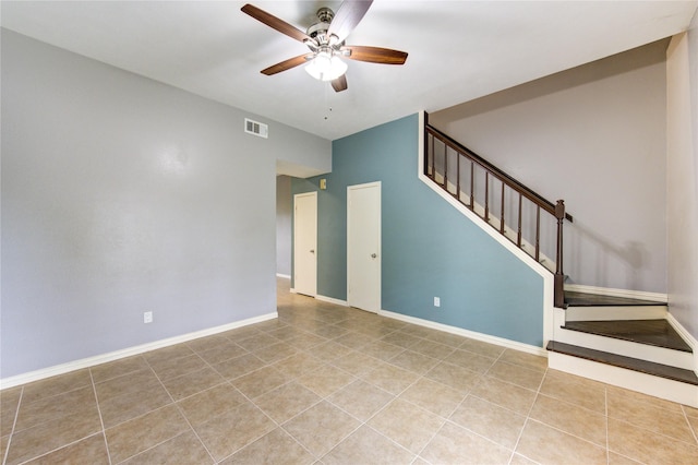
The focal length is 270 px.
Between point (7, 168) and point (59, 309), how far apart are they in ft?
4.22

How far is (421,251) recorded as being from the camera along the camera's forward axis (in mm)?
3844

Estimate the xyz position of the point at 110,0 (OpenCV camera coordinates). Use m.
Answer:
(-1.76, -1.72, 1.98)

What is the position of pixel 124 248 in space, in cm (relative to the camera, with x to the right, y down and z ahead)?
(-239, 17, 284)

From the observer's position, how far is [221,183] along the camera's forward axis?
3568 millimetres

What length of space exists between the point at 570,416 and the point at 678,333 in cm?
158

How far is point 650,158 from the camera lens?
3.01 meters

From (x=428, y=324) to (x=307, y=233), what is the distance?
295cm

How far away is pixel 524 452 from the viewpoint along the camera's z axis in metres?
1.61

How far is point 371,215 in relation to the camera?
4434 millimetres

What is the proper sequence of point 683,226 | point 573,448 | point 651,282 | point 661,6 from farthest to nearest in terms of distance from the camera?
point 651,282 > point 683,226 > point 661,6 > point 573,448

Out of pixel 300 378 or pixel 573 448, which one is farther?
pixel 300 378

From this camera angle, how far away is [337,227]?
4.94 m

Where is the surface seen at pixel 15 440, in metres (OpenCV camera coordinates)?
(-2.12, 1.32, 1.70)

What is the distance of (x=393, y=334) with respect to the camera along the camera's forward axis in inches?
137

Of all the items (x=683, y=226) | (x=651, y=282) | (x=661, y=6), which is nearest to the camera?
(x=661, y=6)

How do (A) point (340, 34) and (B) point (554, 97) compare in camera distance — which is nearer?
(A) point (340, 34)

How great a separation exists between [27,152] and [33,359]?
183 cm

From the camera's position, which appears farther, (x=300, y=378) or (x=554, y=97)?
(x=554, y=97)

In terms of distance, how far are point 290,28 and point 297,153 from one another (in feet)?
8.50

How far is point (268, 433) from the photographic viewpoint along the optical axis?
1758 millimetres

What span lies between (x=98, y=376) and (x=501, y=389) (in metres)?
3.61

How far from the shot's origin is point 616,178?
319 cm
